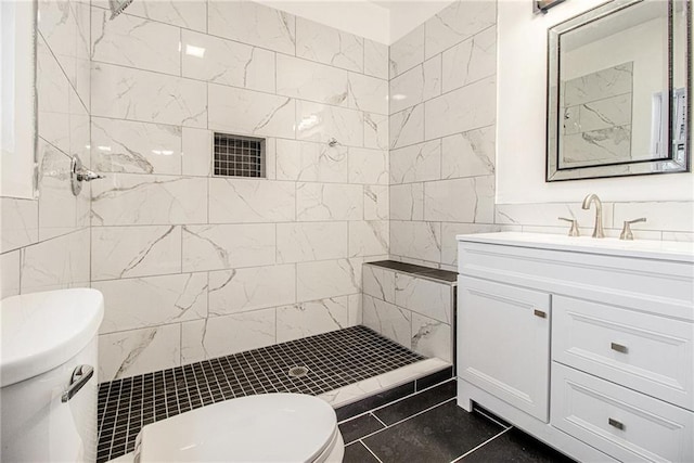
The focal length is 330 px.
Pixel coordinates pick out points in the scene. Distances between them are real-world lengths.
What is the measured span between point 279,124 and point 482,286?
5.94 feet

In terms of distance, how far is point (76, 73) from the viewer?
150 centimetres

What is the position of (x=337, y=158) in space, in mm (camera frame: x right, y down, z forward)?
(-77, -608, 2752)

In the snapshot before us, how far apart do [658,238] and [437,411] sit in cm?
132

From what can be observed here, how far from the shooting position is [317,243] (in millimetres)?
2672

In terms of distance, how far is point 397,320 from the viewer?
252 cm

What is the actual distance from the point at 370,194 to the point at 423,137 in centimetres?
66

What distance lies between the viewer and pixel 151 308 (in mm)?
2068

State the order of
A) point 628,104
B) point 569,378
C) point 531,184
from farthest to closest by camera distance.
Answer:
point 531,184 > point 628,104 > point 569,378

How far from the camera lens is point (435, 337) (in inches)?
86.3

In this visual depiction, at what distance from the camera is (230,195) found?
2.30 m

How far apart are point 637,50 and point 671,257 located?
108cm

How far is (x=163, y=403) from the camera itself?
5.65 feet

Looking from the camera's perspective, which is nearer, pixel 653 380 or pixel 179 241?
pixel 653 380

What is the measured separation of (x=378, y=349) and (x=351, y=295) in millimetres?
583

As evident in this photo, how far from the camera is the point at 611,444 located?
1184 millimetres

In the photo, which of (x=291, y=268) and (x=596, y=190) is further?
(x=291, y=268)

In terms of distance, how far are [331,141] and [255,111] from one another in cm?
64

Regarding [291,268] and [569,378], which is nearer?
[569,378]

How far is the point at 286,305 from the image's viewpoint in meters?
2.54

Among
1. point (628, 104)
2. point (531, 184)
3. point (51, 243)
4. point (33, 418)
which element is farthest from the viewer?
point (531, 184)

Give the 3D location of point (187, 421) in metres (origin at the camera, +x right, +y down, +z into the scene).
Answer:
(-0.46, 0.55, 0.95)

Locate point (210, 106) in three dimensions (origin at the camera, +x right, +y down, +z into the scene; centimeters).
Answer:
(-92, -84, 222)
